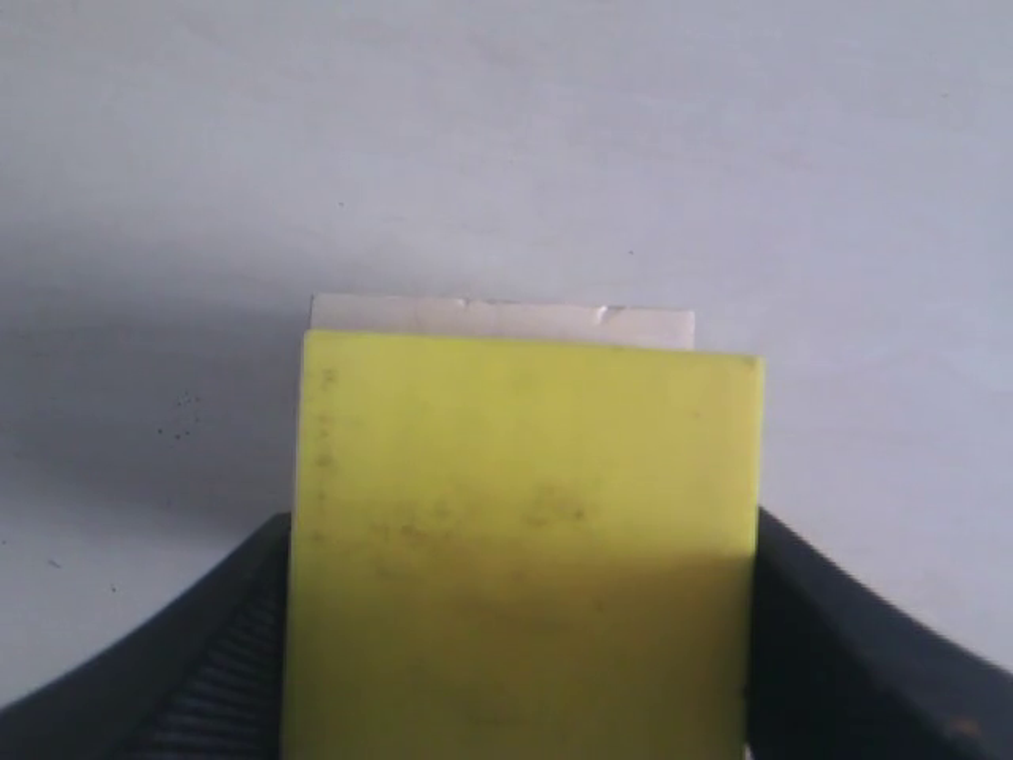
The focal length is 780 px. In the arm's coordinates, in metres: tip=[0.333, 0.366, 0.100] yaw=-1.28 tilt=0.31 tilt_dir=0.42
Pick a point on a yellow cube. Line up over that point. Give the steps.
Yellow cube: pixel (523, 540)
Spot straight below the gripper: (514, 568)
Gap right in the image: about 0.002 m
Gap up in the image: about 0.010 m
Image right, in the arm's axes = (cos(yaw), sin(yaw)) = (cos(-1.28), sin(-1.28)) = (0.287, -0.958)
Image up, in the arm's axes = (-sin(yaw), cos(yaw)) = (0.958, 0.287)
Move = gap right * image right + gap up * image up = 0.002 * (0.287, -0.958) + 0.010 * (0.958, 0.287) = (0.010, 0.001) m
New position = tip + move = (0.333, 0.366) + (0.010, 0.001) = (0.343, 0.367) m
Length of the move = sqrt(0.010^2 + 0.001^2) = 0.010 m
Lined up before moving (within 0.02 m)? 0.010 < 0.02, so yes
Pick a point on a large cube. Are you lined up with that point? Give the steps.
Large cube: pixel (499, 322)
Spot straight below the gripper: (514, 568)
Gap right in the image: about -0.003 m
Gap up in the image: about 0.038 m
Image right, in the arm's axes = (cos(yaw), sin(yaw)) = (cos(-1.28), sin(-1.28)) = (0.287, -0.958)
Image up, in the arm's axes = (-sin(yaw), cos(yaw)) = (0.958, 0.287)
Move = gap right * image right + gap up * image up = -0.003 * (0.287, -0.958) + 0.038 * (0.958, 0.287) = (0.036, 0.014) m
New position = tip + move = (0.333, 0.366) + (0.036, 0.014) = (0.369, 0.380) m
Length of the move = sqrt(0.036^2 + 0.014^2) = 0.039 m
Lined up (within 0.02 m)? 0.039 >= 0.02, so no
